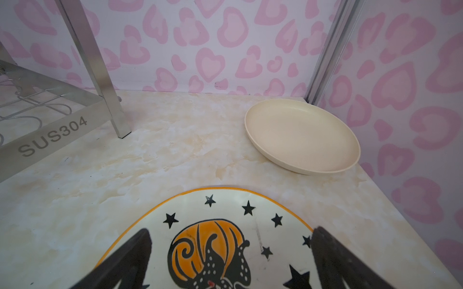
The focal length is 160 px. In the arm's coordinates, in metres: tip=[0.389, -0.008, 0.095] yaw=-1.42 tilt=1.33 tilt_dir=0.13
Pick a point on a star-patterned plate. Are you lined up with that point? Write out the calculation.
Star-patterned plate: pixel (229, 239)
Where the gripper would land if lowered vertically: (222, 276)
Gap right in the image ≈ 0.006 m
Gap up in the image ≈ 0.028 m
Image right, in the arm's axes = (cos(yaw), sin(yaw)) = (cos(-1.42), sin(-1.42)) = (0.150, -0.989)
Image up, in the arm's axes = (-sin(yaw), cos(yaw)) = (0.989, 0.150)
Move = gap right × image right + gap up × image up = 0.006 × (0.150, -0.989) + 0.028 × (0.989, 0.150) = (0.029, -0.002) m
Goal = tip + move = (0.389, -0.008) + (0.029, -0.002) = (0.418, -0.010) m
Distance to move = √(0.029² + (-0.002)²) = 0.029 m
Lined up (within 0.02 m)? 0.029 ≥ 0.02, so no
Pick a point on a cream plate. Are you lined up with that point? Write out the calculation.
Cream plate: pixel (296, 134)
Where the gripper would land if lowered vertically: (222, 276)
Gap right in the image ≈ 0.142 m
Gap up in the image ≈ 0.216 m
Image right, in the arm's axes = (cos(yaw), sin(yaw)) = (cos(-1.42), sin(-1.42)) = (0.150, -0.989)
Image up, in the arm's axes = (-sin(yaw), cos(yaw)) = (0.989, 0.150)
Move = gap right × image right + gap up × image up = 0.142 × (0.150, -0.989) + 0.216 × (0.989, 0.150) = (0.235, -0.108) m
Goal = tip + move = (0.389, -0.008) + (0.235, -0.108) = (0.624, -0.116) m
Distance to move = √(0.235² + (-0.108)²) = 0.259 m
Lined up (within 0.02 m)? 0.259 ≥ 0.02, so no
